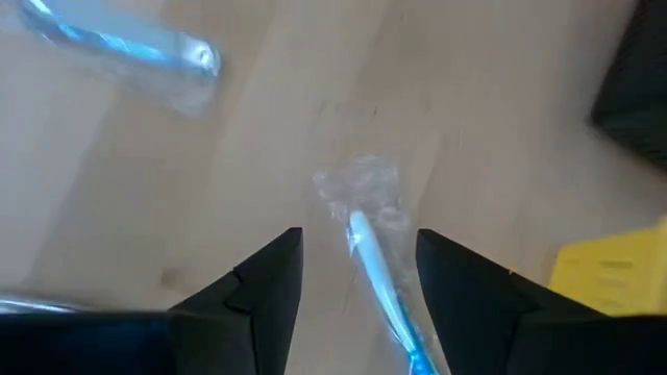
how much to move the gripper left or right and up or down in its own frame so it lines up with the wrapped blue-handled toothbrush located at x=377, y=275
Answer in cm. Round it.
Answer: right: 1 centimeter / down: 3 centimeters
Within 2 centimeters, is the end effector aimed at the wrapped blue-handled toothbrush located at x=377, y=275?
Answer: no
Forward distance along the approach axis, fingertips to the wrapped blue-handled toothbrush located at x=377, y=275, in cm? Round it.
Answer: 3 centimeters
